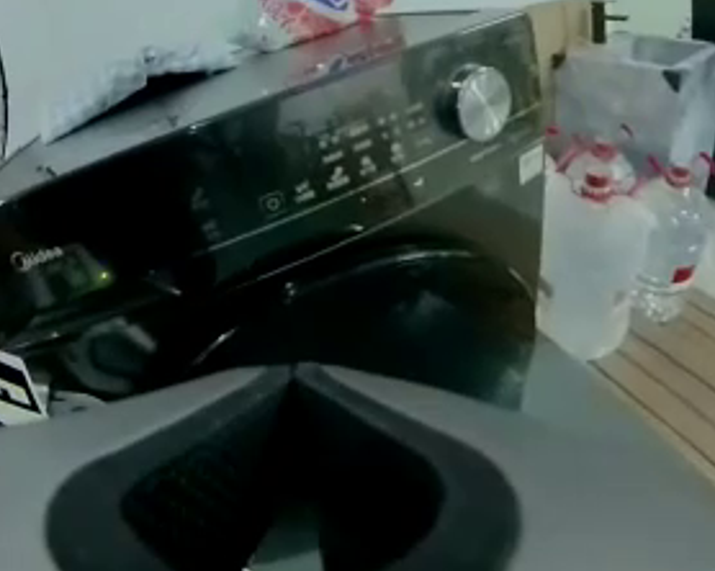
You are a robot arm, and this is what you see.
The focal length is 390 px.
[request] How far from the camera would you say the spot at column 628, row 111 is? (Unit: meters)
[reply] 1.16
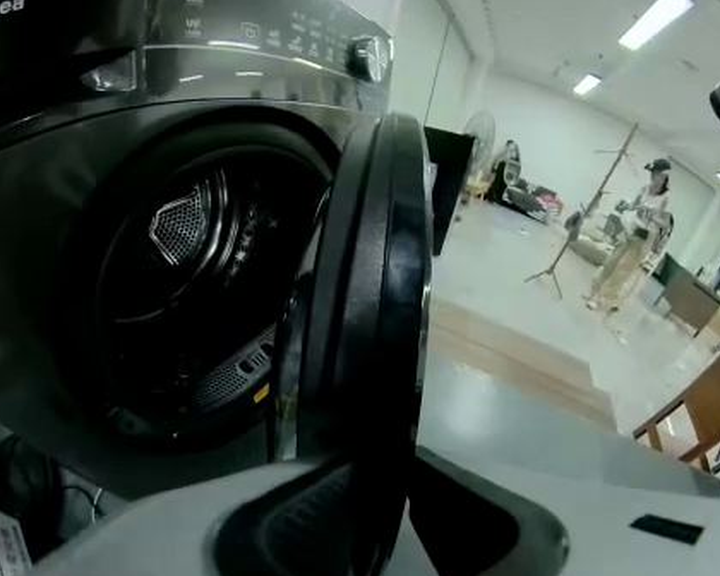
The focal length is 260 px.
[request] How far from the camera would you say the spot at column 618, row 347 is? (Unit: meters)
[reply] 1.57
